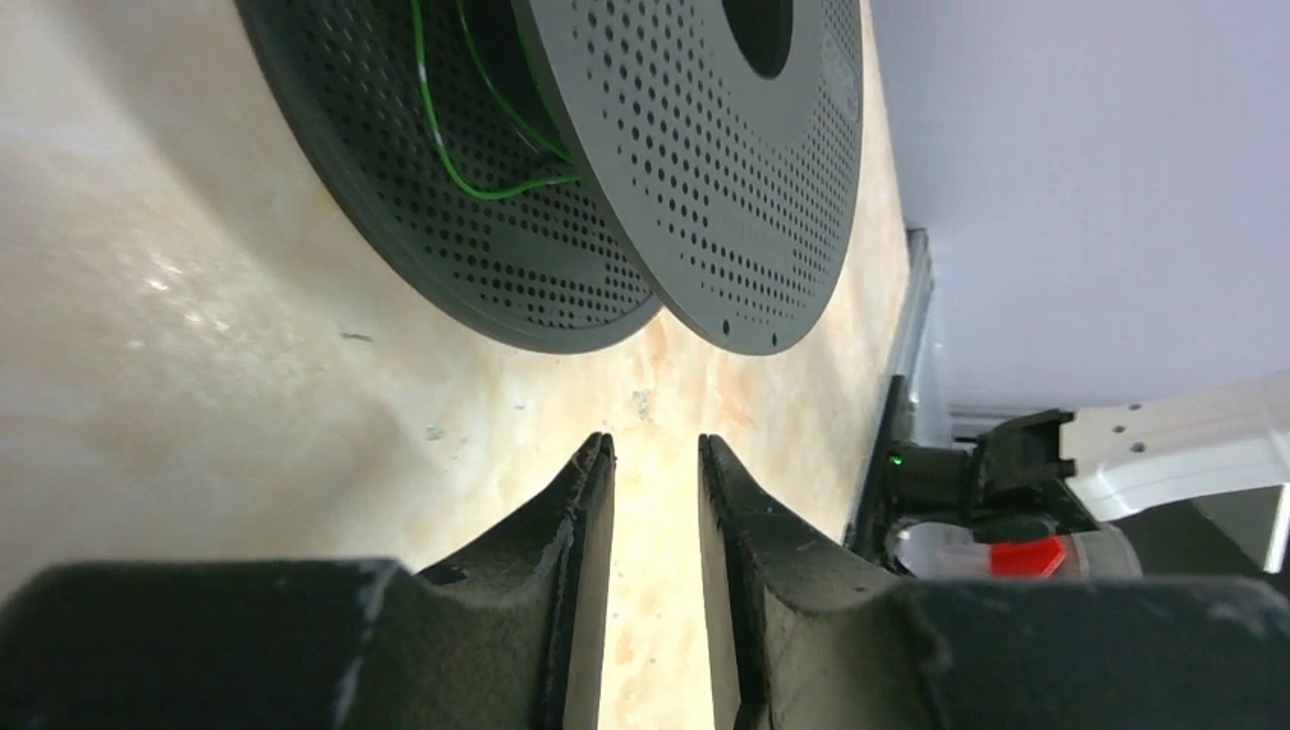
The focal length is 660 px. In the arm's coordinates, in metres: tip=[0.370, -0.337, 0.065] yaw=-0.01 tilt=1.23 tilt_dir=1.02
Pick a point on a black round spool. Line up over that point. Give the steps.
Black round spool: pixel (517, 262)
Spot straight below the gripper: (495, 444)
Error right in the image ≈ 0.001 m
Error up in the image ≈ 0.050 m
Image right, in the arm's axes = (cos(yaw), sin(yaw)) = (cos(-0.01), sin(-0.01)) = (1.000, -0.010)
Image up, in the arm's axes = (-sin(yaw), cos(yaw)) = (0.010, 1.000)
Move = error right × image right + error up × image up = 0.001 × (1.000, -0.010) + 0.050 × (0.010, 1.000) = (0.002, 0.050) m
Goal = tip + move = (0.370, -0.337) + (0.002, 0.050) = (0.372, -0.287) m
Length of the move = √(0.002² + 0.050²) = 0.050 m
Already lined up (within 0.02 m)? 0.050 ≥ 0.02, so no
